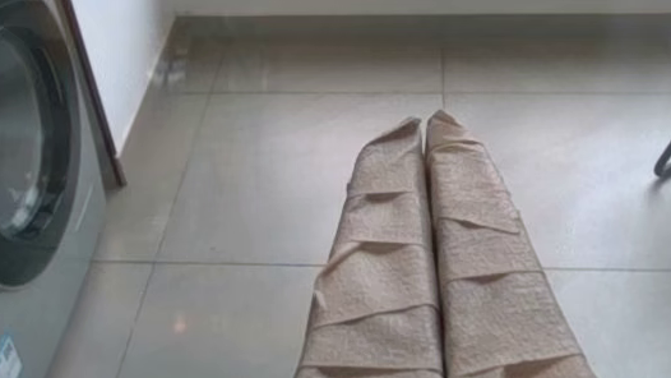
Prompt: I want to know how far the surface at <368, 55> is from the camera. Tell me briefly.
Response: Estimated at 217 cm.

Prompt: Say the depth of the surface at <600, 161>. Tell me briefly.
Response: It's 183 cm away.

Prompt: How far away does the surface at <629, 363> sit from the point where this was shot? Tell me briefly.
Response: Depth: 144 cm.

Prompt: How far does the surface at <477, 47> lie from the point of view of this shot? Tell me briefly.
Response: It's about 216 cm away.

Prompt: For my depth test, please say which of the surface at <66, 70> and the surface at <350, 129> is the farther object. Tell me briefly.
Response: Probably the surface at <350, 129>.

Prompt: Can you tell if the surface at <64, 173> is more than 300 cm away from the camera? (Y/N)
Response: N.

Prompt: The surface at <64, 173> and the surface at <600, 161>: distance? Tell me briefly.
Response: Roughly 114 cm.

